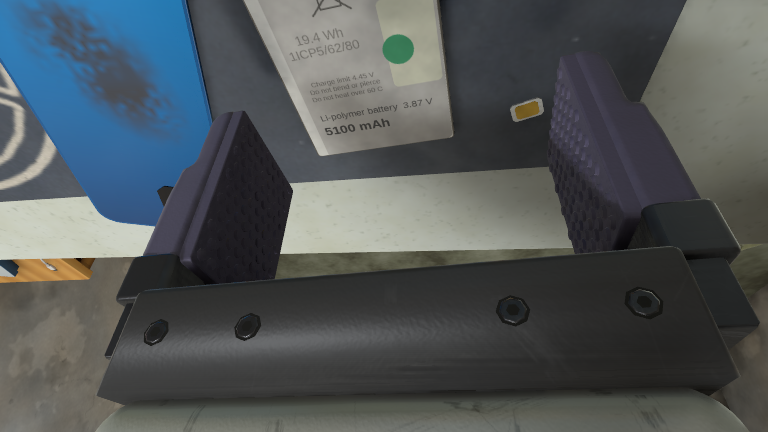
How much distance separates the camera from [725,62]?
15.2cm

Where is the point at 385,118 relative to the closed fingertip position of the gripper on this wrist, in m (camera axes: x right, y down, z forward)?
(-0.005, -0.015, 0.041)

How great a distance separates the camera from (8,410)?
1.030 meters

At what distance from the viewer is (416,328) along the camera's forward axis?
63 mm

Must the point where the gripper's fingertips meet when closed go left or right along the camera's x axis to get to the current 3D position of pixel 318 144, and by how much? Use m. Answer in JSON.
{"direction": "left", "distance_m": 0.035}

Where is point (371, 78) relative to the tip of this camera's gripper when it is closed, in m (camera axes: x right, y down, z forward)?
(-0.011, -0.026, 0.025)

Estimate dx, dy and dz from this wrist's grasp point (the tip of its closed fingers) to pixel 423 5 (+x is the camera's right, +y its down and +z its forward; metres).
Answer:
(0.007, -0.042, 0.003)

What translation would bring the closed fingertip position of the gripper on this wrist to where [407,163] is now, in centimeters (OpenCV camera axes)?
(0.5, 0.0, 6.7)

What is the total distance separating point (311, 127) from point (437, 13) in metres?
0.069

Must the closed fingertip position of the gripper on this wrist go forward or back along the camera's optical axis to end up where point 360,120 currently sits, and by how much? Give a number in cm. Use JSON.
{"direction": "forward", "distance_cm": 4.2}

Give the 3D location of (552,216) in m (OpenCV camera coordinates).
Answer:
(0.094, 0.000, 0.230)

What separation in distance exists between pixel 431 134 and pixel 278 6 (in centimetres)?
7.6

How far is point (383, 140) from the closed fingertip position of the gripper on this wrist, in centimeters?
5.1

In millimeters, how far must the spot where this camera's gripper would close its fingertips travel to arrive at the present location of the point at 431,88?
38

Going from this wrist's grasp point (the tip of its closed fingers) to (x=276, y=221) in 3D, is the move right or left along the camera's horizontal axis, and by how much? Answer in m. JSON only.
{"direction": "left", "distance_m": 0.041}

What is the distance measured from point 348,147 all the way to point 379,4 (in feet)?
0.212

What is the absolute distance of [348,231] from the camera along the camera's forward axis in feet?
0.810

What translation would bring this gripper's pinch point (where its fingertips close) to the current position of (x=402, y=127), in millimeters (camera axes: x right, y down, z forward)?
(2, -12, 44)

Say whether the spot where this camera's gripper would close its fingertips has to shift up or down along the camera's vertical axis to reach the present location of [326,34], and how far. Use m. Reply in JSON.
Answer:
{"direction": "up", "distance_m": 0.036}

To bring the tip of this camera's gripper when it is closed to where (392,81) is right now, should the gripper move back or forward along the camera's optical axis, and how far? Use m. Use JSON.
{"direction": "forward", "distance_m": 0.026}
